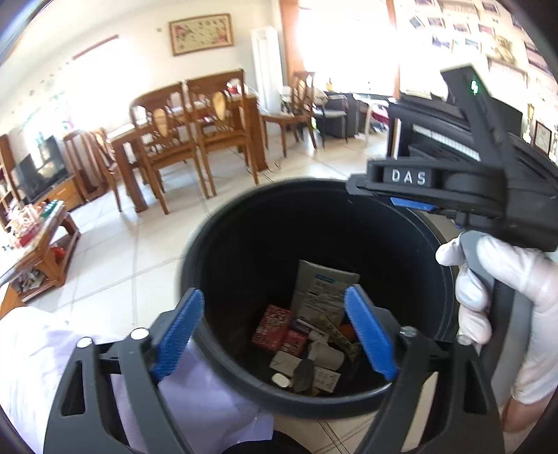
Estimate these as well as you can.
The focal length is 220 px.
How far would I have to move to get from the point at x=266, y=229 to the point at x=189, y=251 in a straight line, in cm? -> Best guess: 13.5 centimeters.
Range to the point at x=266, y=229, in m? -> It's roughly 0.319 meters from the lens.
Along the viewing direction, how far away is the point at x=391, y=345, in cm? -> The camera is 6.3 centimeters from the point at x=391, y=345.
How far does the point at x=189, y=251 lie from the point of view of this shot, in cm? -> Approximately 20.8 centimeters.
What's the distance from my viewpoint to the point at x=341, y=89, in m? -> I'd say 2.561 meters.
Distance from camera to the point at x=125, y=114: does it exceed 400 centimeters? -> No
